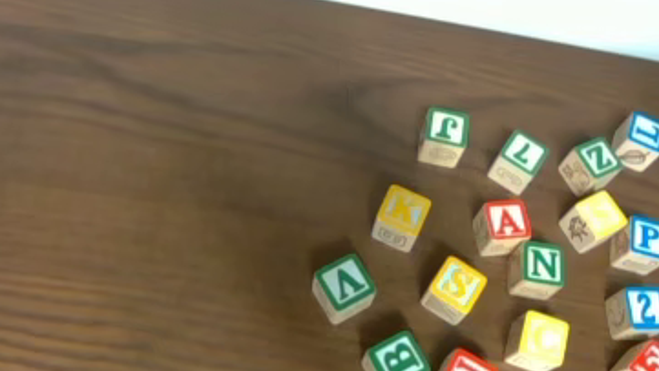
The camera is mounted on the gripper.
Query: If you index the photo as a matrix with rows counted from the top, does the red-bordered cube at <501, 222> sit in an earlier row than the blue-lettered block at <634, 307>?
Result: Yes.
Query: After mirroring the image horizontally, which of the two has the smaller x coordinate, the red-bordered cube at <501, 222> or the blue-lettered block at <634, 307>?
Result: The blue-lettered block.
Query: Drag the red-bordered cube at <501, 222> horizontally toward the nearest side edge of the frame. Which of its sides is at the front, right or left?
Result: Right.
